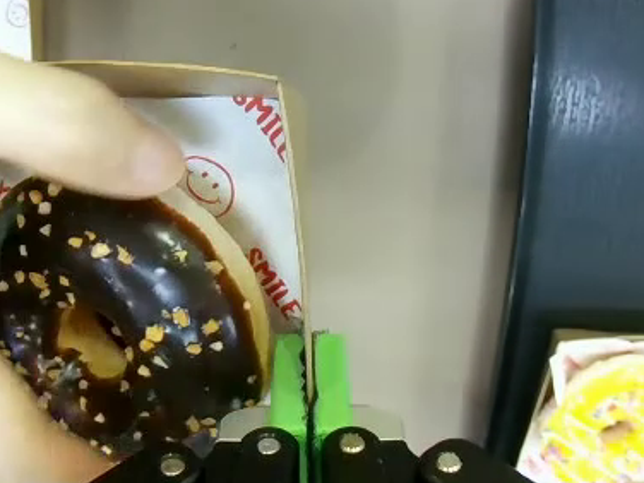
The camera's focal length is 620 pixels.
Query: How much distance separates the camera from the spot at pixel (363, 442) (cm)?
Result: 10.9
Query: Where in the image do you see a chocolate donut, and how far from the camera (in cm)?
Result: (113, 324), 14.3 cm
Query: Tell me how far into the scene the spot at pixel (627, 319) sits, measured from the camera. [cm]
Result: 34.2
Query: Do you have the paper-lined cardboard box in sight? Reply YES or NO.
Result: YES
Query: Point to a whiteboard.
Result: not in view
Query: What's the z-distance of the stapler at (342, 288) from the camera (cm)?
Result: no stapler in this image
